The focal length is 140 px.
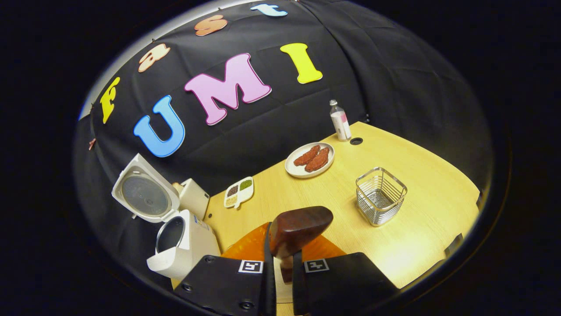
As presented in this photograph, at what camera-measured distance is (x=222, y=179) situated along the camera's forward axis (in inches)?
28.94

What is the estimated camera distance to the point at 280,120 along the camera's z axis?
27.09 inches

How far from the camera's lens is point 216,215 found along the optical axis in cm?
52.9

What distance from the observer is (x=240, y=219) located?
0.457 m

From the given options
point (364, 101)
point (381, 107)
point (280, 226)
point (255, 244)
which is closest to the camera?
point (280, 226)

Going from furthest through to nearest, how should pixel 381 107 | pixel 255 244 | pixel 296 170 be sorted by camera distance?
pixel 381 107 > pixel 296 170 > pixel 255 244

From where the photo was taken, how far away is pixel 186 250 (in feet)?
0.701

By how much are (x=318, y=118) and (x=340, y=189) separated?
1.703ft

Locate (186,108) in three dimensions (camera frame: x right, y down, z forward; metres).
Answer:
(-0.454, -0.294, 0.519)

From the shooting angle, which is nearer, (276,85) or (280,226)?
(280,226)

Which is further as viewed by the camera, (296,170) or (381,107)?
(381,107)

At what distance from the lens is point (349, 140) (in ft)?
1.810

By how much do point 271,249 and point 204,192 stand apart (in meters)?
0.714

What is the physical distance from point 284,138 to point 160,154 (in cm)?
70.4

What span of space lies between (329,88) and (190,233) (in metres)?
0.969

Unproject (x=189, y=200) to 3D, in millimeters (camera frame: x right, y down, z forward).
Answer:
(-406, 193, 507)

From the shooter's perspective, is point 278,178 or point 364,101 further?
point 364,101

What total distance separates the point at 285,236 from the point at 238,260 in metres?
0.035

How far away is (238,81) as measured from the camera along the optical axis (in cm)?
53.9

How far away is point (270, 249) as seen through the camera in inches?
3.13

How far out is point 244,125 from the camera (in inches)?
25.53

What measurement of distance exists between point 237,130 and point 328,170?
1.530 ft

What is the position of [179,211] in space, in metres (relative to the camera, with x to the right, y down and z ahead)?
(-0.383, 0.210, 0.401)
